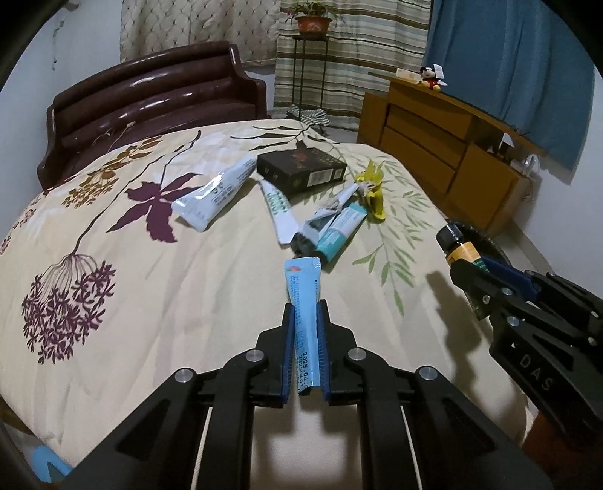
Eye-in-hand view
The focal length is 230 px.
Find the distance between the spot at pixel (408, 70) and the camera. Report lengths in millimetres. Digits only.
1448

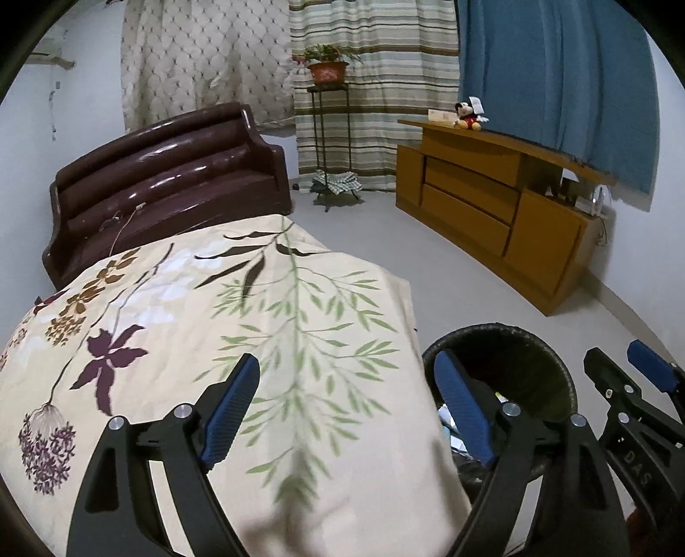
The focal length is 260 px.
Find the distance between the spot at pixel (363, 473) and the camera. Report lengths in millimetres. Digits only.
135

